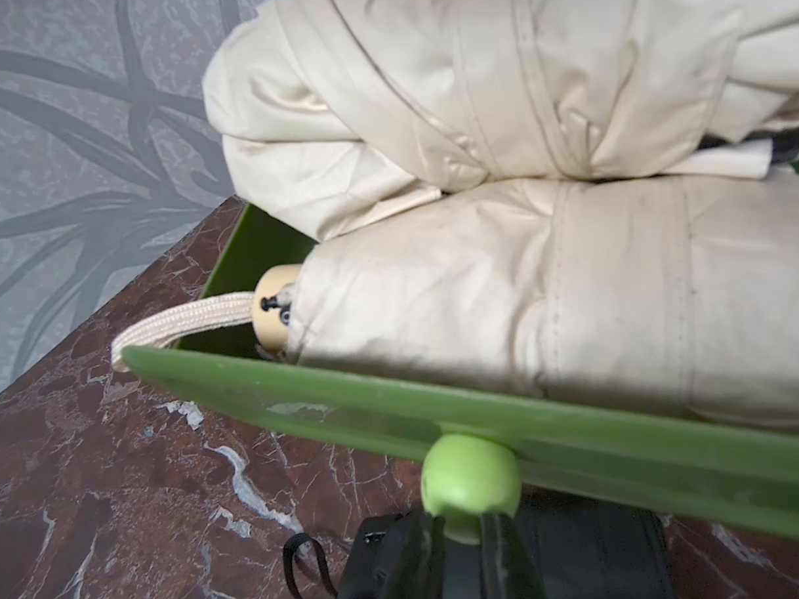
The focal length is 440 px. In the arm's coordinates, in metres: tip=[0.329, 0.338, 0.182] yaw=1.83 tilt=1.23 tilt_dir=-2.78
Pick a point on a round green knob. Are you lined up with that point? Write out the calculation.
Round green knob: pixel (471, 481)
Going straight down, the gripper lands at: (461, 529)
Offset right in the picture ≈ 0.005 m
Offset up in the picture ≈ 0.005 m
Picture right, in the arm's axes = (cos(yaw), sin(yaw)) = (cos(1.83), sin(1.83)) = (-0.256, 0.967)
Picture up, in the arm's axes = (-sin(yaw), cos(yaw)) = (-0.967, -0.256)
Move = offset right × picture right + offset up × picture up = 0.005 × (-0.256, 0.967) + 0.005 × (-0.967, -0.256) = (-0.006, 0.004) m
Goal = tip + move = (0.329, 0.338) + (-0.006, 0.004) = (0.323, 0.342) m
Length of the move = √((-0.006)² + 0.004²) = 0.007 m
Lined up (within 0.02 m)? 0.007 < 0.02, so yes
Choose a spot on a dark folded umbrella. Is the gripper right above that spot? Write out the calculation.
Dark folded umbrella: pixel (593, 570)
Going straight down, the gripper lands at: (461, 529)
Offset right in the picture ≈ 0.025 m
Offset up in the picture ≈ 0.016 m, ignoring height (the point only appears below the landing spot because of the viewpoint)
Picture right, in the arm's axes = (cos(yaw), sin(yaw)) = (cos(1.83), sin(1.83)) = (-0.256, 0.967)
Picture up, in the arm's axes = (-sin(yaw), cos(yaw)) = (-0.967, -0.256)
Move = offset right × picture right + offset up × picture up = 0.025 × (-0.256, 0.967) + 0.016 × (-0.967, -0.256) = (-0.022, 0.020) m
Goal = tip + move = (0.329, 0.338) + (-0.022, 0.020) = (0.307, 0.358) m
Length of the move = √((-0.022)² + 0.020²) = 0.030 m
Lined up (within 0.02 m)? 0.030 ≥ 0.02, so no
